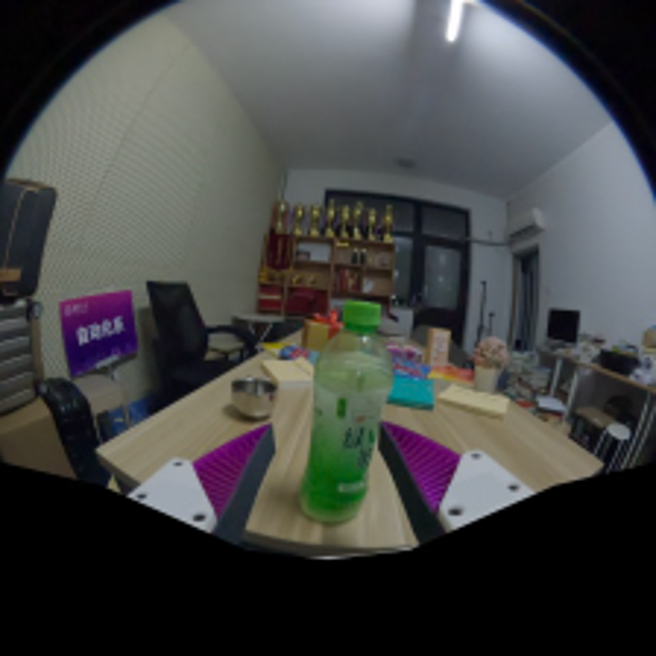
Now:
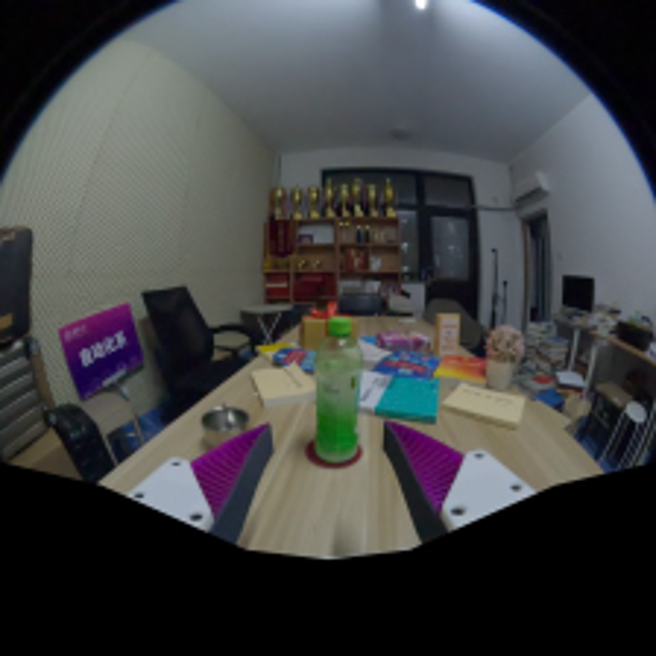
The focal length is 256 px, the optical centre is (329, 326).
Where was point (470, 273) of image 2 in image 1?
[457, 303]
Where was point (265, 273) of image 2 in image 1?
[260, 284]
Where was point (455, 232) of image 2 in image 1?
[446, 264]
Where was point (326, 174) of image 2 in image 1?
[329, 194]
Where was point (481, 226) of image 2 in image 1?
[473, 259]
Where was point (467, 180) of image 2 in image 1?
[464, 212]
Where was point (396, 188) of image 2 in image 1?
[395, 216]
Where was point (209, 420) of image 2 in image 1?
[240, 386]
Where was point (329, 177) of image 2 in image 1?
[332, 197]
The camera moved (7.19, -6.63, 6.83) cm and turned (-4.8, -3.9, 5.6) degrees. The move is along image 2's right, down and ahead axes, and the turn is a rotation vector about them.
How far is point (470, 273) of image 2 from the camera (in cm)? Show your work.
In image 1: (457, 303)
Lens distortion: too large to triangulate
Depth ≈ 322.7 cm
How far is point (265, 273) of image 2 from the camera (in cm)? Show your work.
In image 1: (260, 284)
Lens distortion: small
Corrected for the turn = (260, 284) rotated by (4.8, 3.9, -5.6) degrees = (273, 269)
Parallax in x = 273 - 265 = 8 px, too small to triangulate
Depth ≈ 322.3 cm
